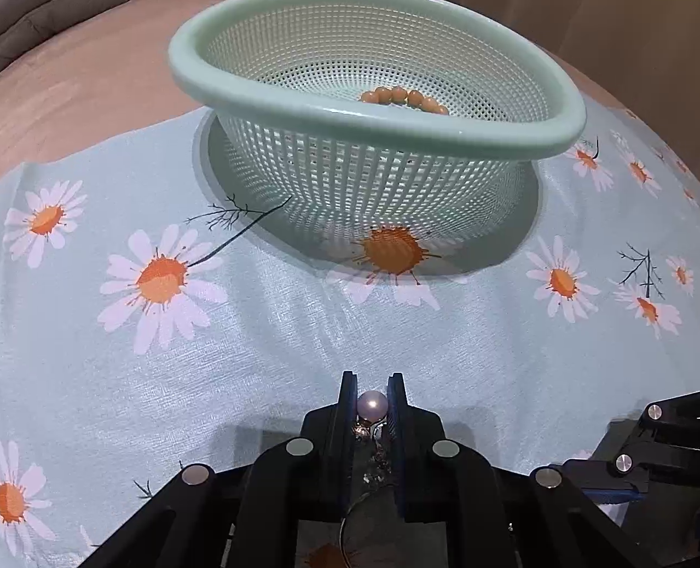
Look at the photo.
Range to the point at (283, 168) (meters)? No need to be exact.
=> 0.13 meters
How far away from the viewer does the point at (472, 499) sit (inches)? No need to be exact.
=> 2 inches
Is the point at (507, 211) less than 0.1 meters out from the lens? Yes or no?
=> no
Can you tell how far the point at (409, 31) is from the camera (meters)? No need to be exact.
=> 0.20 meters
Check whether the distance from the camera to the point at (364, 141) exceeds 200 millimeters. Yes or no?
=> no
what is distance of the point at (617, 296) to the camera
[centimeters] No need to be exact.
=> 16 centimeters
